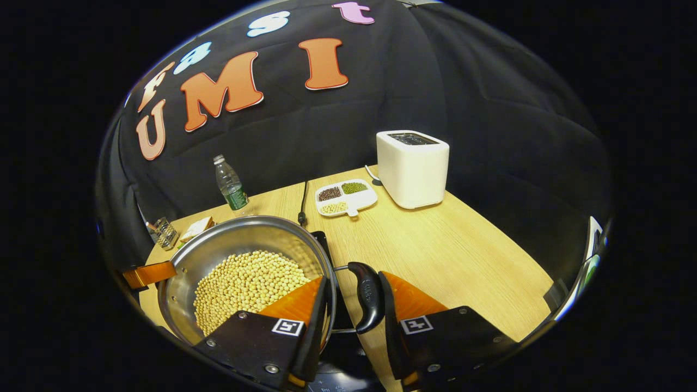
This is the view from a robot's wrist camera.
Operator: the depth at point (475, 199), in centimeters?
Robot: 64.0 centimeters.
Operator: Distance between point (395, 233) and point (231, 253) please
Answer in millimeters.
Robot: 303 millimeters.
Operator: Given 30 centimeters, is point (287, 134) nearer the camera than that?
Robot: No.
